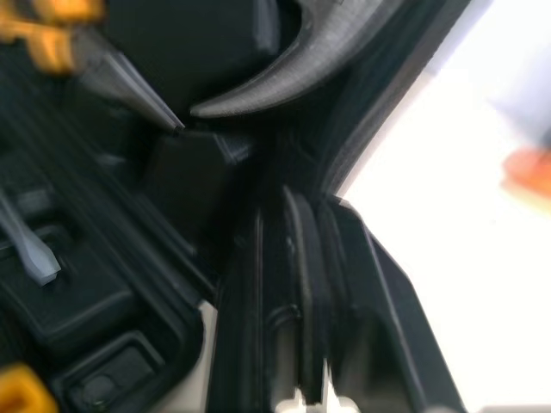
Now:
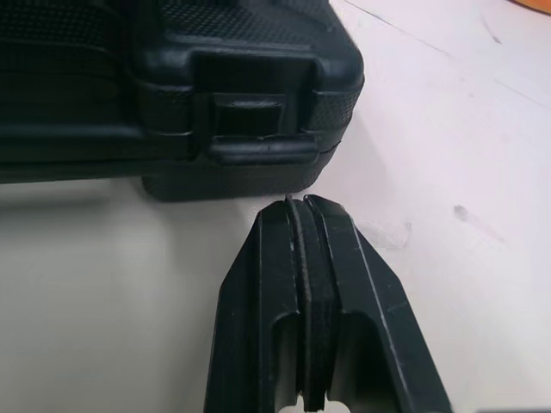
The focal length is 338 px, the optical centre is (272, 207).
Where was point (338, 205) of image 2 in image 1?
on the gripper
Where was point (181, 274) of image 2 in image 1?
out of view
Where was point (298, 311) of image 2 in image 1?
on the gripper
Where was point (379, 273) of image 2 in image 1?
on the gripper
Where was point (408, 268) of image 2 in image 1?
out of view
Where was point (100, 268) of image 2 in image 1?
out of view
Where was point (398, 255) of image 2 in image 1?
out of view
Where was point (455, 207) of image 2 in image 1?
out of view
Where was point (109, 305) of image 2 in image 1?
out of view
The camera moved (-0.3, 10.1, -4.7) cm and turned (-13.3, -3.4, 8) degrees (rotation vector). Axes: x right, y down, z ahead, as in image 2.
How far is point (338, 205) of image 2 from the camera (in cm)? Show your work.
Match in image 1: it moves with the camera, so can't triangulate
Estimated depth ≈ 8.6 cm
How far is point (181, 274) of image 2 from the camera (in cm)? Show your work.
Match in image 1: out of view, so can't triangulate
Estimated depth ≈ 10.9 cm
